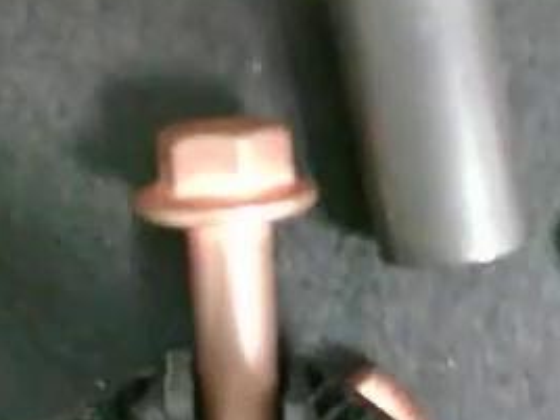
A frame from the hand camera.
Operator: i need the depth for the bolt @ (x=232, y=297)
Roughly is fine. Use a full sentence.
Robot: In this image, the depth of the bolt @ (x=232, y=297) is roughly 0.11m.
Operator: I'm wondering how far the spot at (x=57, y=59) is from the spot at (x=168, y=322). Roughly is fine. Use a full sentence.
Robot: The spot at (x=168, y=322) and the spot at (x=57, y=59) sit about 0.04m from each other.
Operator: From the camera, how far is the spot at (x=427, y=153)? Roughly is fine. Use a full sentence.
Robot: The estimated depth of the spot at (x=427, y=153) from the camera is 0.11m.
